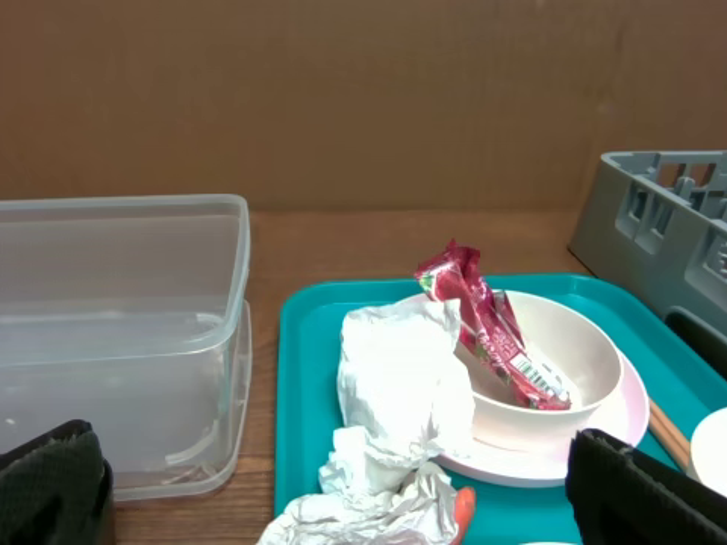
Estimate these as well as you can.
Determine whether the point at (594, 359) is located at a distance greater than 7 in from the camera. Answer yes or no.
yes
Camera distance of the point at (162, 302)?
about 15.8 in
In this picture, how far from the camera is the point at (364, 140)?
about 22.9 in
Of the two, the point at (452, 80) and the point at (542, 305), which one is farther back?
the point at (452, 80)
